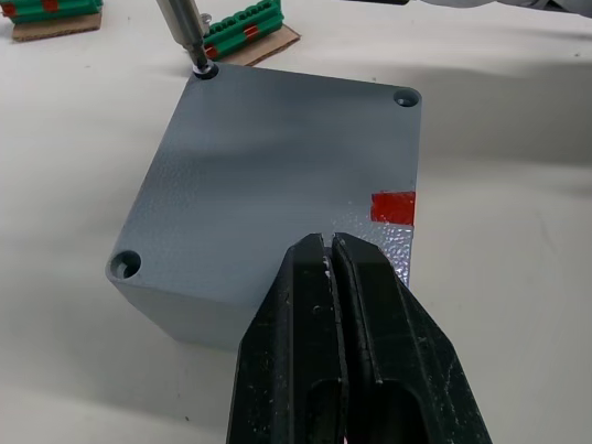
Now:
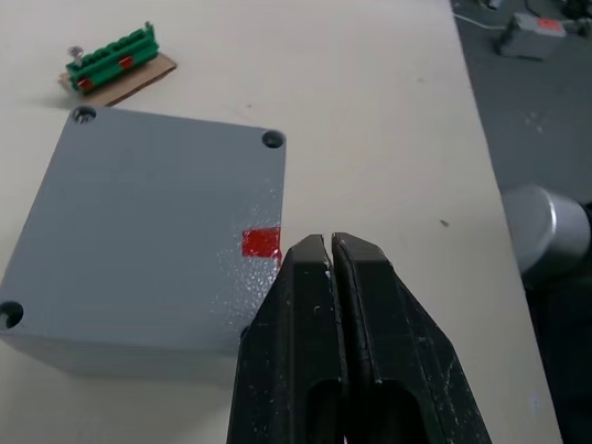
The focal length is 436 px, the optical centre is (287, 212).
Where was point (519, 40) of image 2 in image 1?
out of view
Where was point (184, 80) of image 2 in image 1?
[308, 50]
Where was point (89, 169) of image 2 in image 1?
[213, 119]
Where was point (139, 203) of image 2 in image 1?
[261, 156]
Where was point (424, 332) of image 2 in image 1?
on the gripper
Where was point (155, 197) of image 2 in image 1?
[278, 152]
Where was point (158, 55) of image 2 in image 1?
[282, 26]
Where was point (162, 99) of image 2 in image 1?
[284, 70]
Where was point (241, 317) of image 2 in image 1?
hidden
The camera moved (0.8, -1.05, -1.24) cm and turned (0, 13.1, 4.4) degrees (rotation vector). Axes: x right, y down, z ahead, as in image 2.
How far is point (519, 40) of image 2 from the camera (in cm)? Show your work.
Match in image 1: out of view, so can't triangulate
Depth ≈ 133.4 cm
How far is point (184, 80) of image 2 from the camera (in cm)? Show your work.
Match in image 1: (308, 50)
Lens distortion: small
Without the rotation = (308, 50) rotated by (0, -13.1, -4.4) degrees = (195, 50)
Shift in y = 50 − 80 = -30 px
Pixels from centre = 50 − 212 = -162 px
Depth = (focal length × move down − pixels from centre × move ahead) / shift = (436 × (-1.05) − (-162) × (-1.24)) / (-30) = (-457.8 − 200.88) / (-30) = -658.68 / (-30) = 22.0 cm
